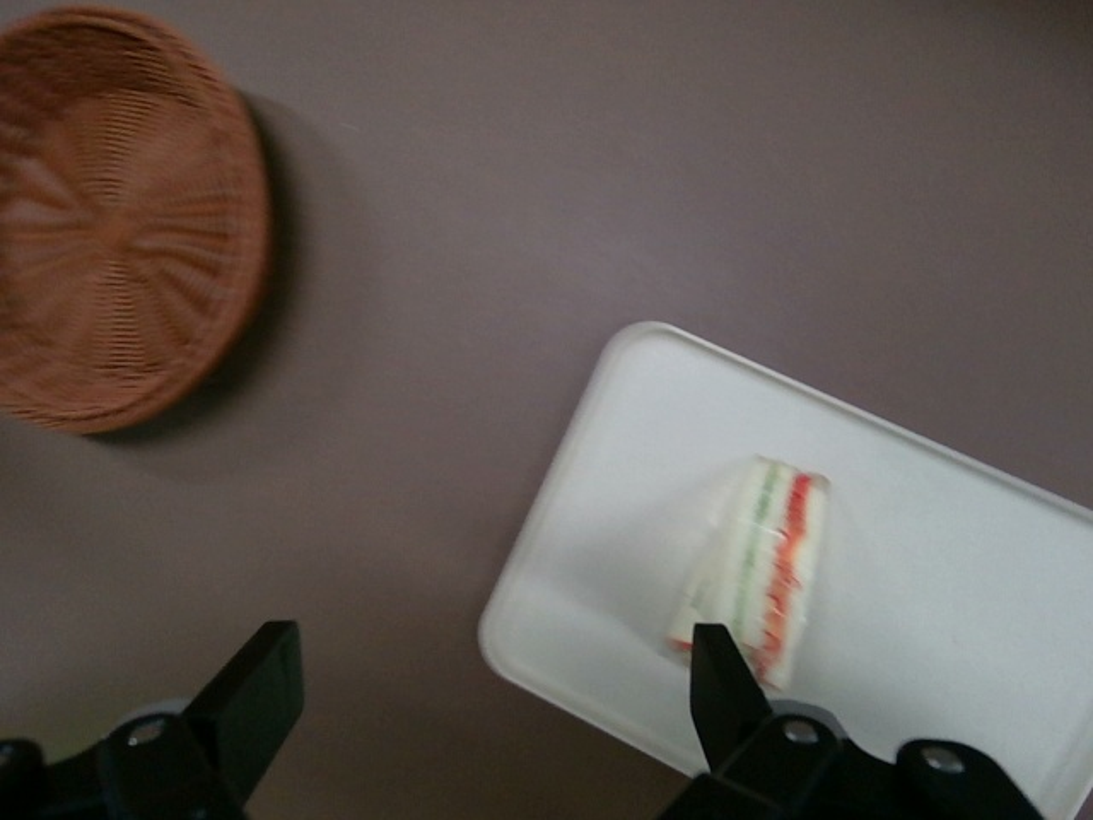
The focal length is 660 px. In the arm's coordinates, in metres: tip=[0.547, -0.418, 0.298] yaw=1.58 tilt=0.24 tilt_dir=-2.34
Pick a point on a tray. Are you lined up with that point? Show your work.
Tray: pixel (957, 598)
Where the gripper would land: (605, 496)
Error right in the picture ~ 0.219 m
Error up in the picture ~ -0.062 m
Picture right, in the arm's axes = (cos(yaw), sin(yaw)) = (cos(1.58), sin(1.58)) = (-0.009, 1.000)
Picture up, in the arm's axes = (-sin(yaw), cos(yaw)) = (-1.000, -0.009)
Move = error right * picture right + error up * picture up = 0.219 * (-0.009, 1.000) + (-0.062) * (-1.000, -0.009) = (0.060, 0.220) m
New position = tip + move = (0.547, -0.418) + (0.060, 0.220) = (0.607, -0.198) m
Length of the move = sqrt(0.060**2 + 0.220**2) = 0.228 m
Lined up (within 0.02 m)? 0.228 >= 0.02, so no
